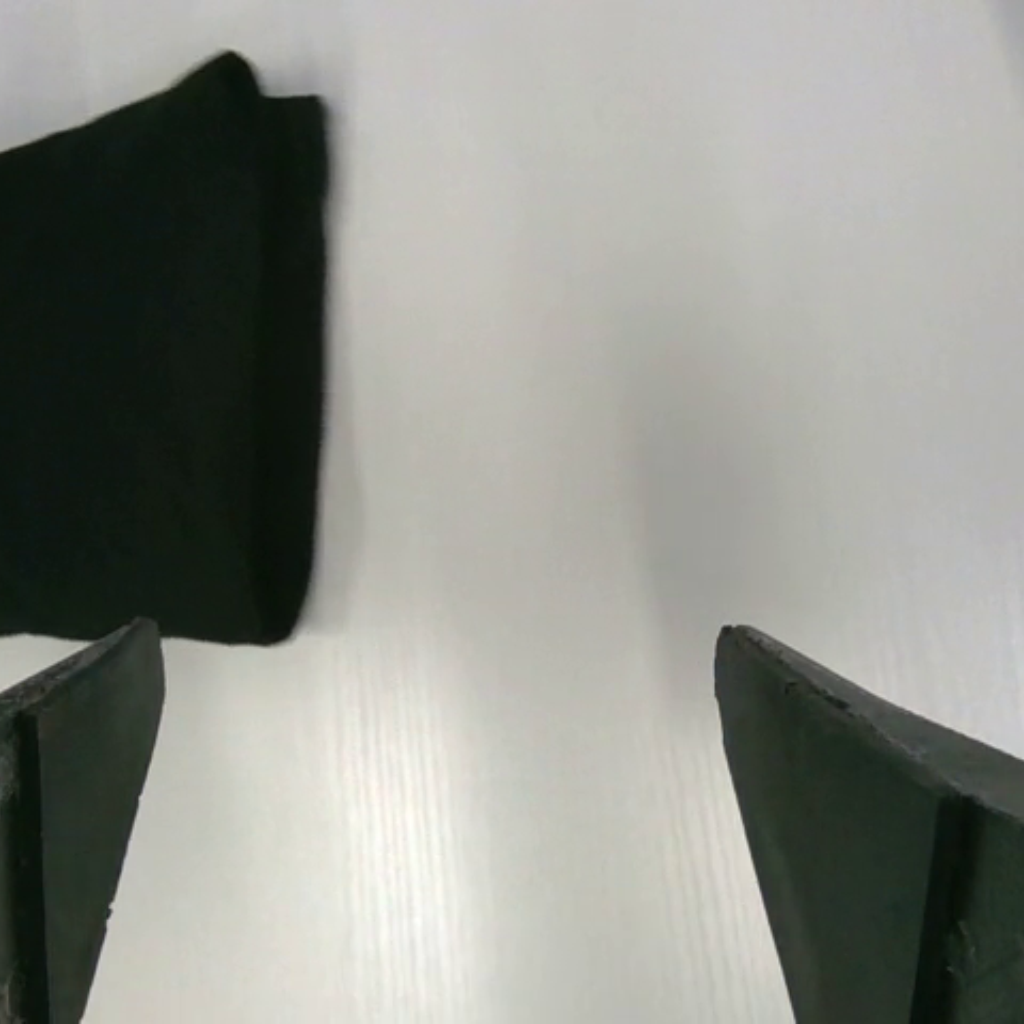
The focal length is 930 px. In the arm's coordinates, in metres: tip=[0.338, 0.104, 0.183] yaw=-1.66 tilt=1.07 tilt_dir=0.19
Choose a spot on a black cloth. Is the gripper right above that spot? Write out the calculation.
Black cloth: pixel (86, 276)
Spot straight below the gripper: (676, 646)
Error right in the image ≈ -0.234 m
Error up in the image ≈ 0.152 m
Image right, in the arm's axes = (cos(yaw), sin(yaw)) = (cos(-1.66), sin(-1.66)) = (-0.089, -0.996)
Image up, in the arm's axes = (-sin(yaw), cos(yaw)) = (0.996, -0.089)
Move = error right × image right + error up × image up = -0.234 × (-0.089, -0.996) + 0.152 × (0.996, -0.089) = (0.172, 0.220) m
New position = tip + move = (0.338, 0.104) + (0.172, 0.220) = (0.510, 0.324) m
Distance to move = √(0.172² + 0.220²) = 0.279 m
Lined up (within 0.02 m)? 0.279 ≥ 0.02, so no
